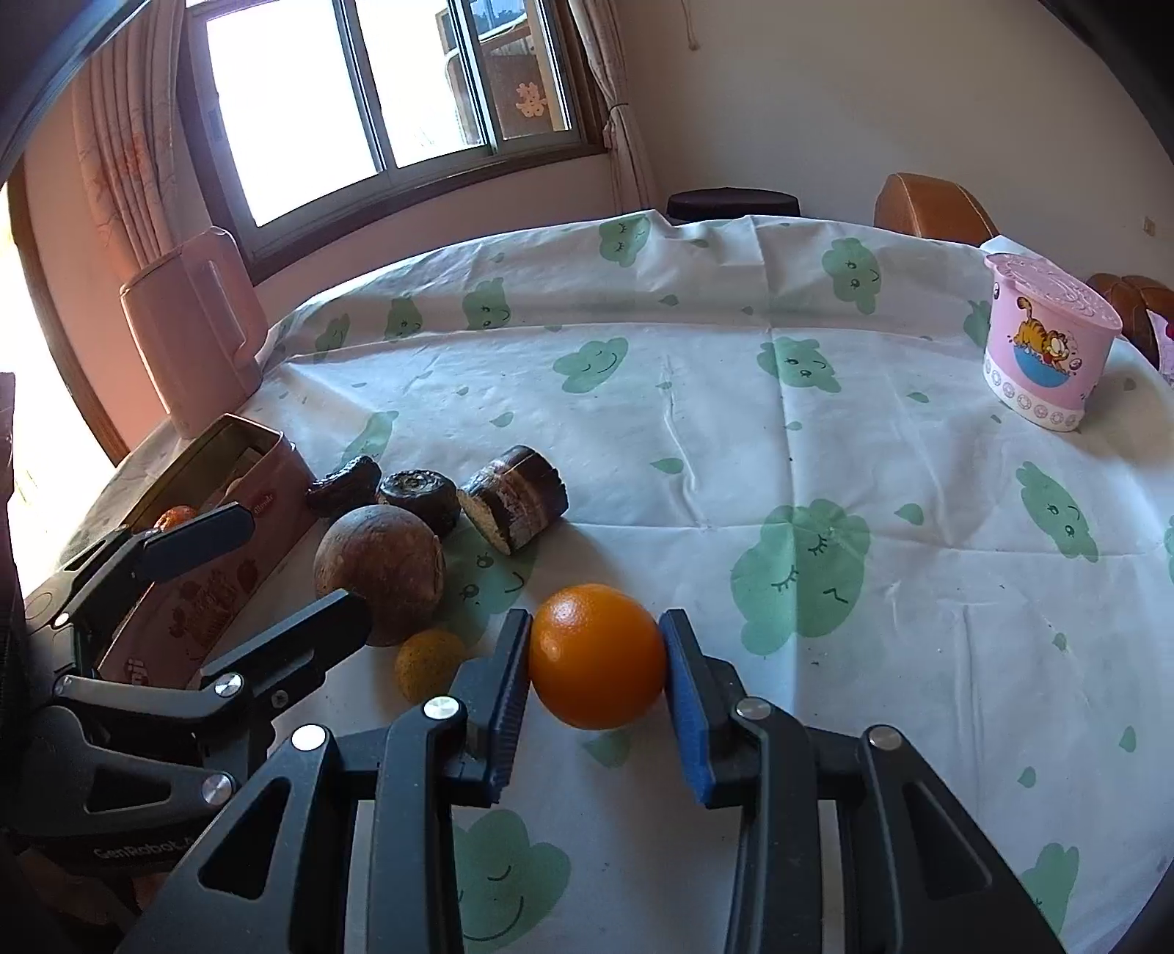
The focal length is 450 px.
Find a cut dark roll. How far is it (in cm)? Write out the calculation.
Position in the image: (511, 498)
Endpoints: (488, 464), (541, 530)
Apparent size = √((541 - 488)² + (530 - 464)²) = 85 px
Actual size ≈ 3.1 cm
Depth = focal length × actual size / apparent size = 450 × 3.1 / 85 = 16.4 cm
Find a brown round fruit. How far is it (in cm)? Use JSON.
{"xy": [381, 555], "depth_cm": 13.0}
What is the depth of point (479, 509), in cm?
15.8
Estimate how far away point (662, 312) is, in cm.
29.6
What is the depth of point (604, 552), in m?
0.166
